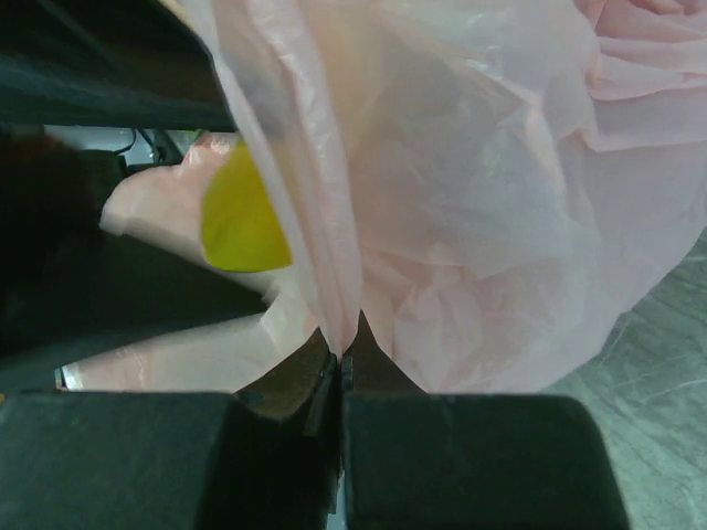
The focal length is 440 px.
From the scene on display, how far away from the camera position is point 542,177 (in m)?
0.19

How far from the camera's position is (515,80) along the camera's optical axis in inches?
7.15

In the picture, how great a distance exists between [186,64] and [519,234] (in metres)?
0.16

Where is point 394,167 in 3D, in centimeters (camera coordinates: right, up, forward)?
(1.5, 4.5, 20.5)

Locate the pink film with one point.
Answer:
(486, 188)

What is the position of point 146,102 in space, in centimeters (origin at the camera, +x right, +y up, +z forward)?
(-4.3, 3.2, 8.6)

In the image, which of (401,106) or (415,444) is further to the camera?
(401,106)

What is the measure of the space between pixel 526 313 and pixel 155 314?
6.49 inches

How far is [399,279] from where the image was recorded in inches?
8.18

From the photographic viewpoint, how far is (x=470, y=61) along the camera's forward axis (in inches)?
7.23

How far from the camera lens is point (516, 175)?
19.2 cm

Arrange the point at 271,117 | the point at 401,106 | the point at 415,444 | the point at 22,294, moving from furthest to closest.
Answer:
the point at 401,106 > the point at 22,294 > the point at 271,117 > the point at 415,444

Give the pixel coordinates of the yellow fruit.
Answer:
[241,221]

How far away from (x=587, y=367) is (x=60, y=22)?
246 mm

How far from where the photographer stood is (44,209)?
0.15 m

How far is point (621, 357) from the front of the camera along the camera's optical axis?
20.9 cm

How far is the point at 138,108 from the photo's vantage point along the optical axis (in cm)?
8.6

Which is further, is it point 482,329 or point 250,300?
point 482,329
